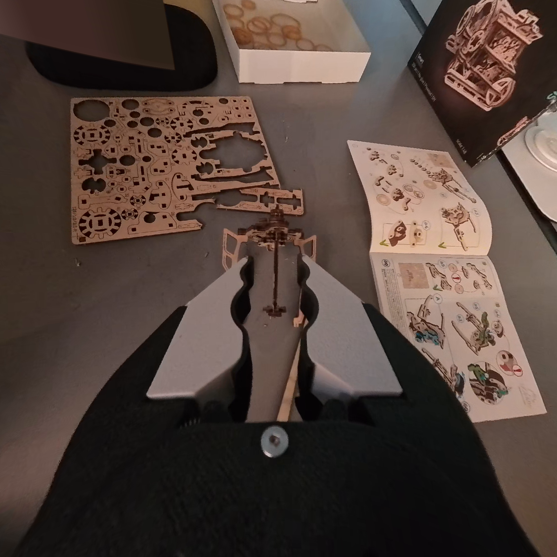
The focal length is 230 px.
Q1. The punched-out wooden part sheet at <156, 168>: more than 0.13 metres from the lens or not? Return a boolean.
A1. True

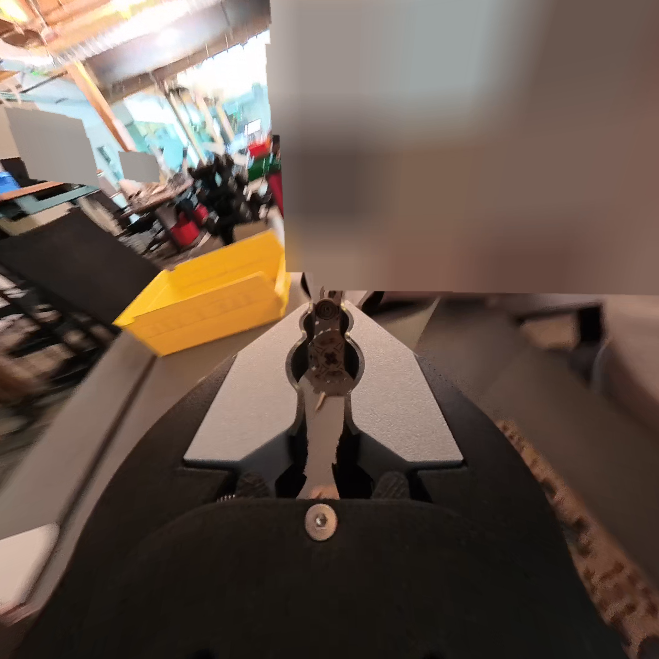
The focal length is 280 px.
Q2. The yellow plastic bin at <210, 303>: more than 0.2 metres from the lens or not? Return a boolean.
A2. True

